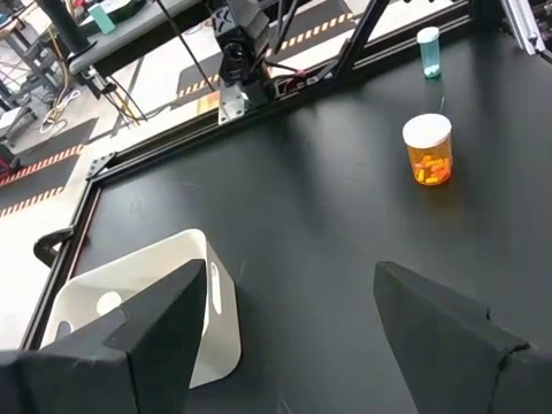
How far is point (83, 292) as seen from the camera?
0.423 meters

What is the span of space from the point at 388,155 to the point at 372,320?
0.719 feet

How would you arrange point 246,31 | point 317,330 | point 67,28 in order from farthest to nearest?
point 67,28 > point 246,31 > point 317,330

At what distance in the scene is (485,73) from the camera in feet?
1.677

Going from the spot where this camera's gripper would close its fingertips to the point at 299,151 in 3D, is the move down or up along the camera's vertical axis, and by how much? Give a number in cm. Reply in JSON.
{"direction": "up", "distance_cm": 10.2}

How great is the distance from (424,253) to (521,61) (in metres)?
0.318

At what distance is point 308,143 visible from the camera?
1.830 ft

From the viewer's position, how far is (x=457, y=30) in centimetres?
58.3

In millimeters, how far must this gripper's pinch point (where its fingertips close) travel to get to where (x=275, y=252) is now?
340

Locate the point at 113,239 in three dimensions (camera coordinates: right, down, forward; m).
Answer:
(-0.263, 0.053, 0.587)

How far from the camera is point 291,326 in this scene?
0.379 metres

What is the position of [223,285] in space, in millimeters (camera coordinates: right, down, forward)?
(-55, 83, 388)

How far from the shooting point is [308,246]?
1.425ft

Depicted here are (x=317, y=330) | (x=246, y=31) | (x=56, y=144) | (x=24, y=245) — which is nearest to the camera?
(x=317, y=330)

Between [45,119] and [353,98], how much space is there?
13.242 ft

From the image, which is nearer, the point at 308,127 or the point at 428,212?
the point at 428,212

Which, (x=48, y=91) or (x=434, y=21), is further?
(x=48, y=91)

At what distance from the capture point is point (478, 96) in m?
0.489

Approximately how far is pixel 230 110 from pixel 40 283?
1903 millimetres

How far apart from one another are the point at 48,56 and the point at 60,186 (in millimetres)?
1835

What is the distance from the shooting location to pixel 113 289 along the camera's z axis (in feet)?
1.426

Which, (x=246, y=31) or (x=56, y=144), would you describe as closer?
(x=246, y=31)

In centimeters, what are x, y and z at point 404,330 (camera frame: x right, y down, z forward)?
(3.0, 2.9, 8.9)

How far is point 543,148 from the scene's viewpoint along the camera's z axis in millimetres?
403

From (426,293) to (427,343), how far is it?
10 millimetres

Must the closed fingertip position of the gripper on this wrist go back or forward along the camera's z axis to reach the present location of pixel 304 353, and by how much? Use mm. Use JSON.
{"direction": "forward", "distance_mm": 246}

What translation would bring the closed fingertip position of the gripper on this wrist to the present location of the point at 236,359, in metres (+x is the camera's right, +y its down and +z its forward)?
(-0.044, 0.131, 0.255)
